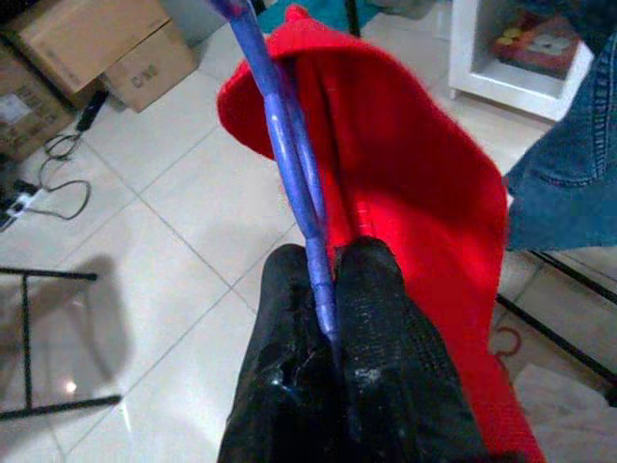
> Could you check if the spot at (x=324, y=299) is closer to the camera than 3 cm?
a) Yes b) No
b
> Is the separation between the spot at (x=164, y=210) and the camera under 300 cm?
a) No b) Yes
b
> How far away does the spot at (x=423, y=343) sit from the point where this was shot?
a) 6 cm b) 3 cm c) 1 cm
a
> Distance of the spot at (x=441, y=238) from the lens?
a) 21 cm b) 13 cm c) 8 cm d) 35 cm
b
